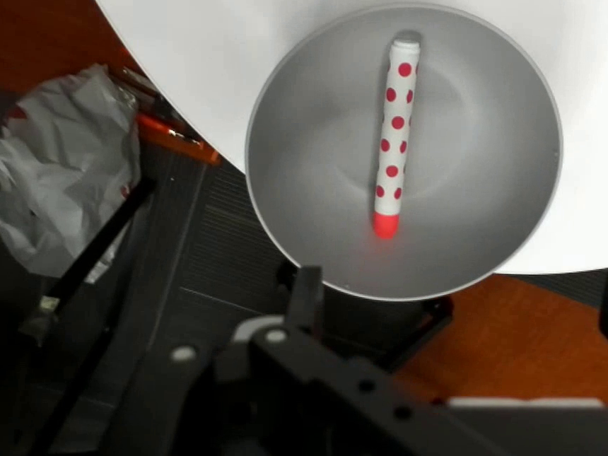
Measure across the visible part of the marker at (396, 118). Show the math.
Physical span ≈ 12.3 cm
Endpoints: (381, 238), (406, 40)
Span in pixels = sqrt((406 - 381)^2 + (238 - 40)^2) = 200 px
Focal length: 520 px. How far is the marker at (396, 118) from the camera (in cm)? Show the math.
Depth = focal length * physical span / span in pixels = 520 * 12.3 / 200 = 32.0 cm
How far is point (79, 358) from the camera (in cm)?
137.5
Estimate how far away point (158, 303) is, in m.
1.31
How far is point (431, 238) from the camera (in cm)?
33.8
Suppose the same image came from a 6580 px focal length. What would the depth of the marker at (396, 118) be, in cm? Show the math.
Depth = focal length * physical span / span in pixels = 6580 * 12.3 / 200 = 404.7 cm
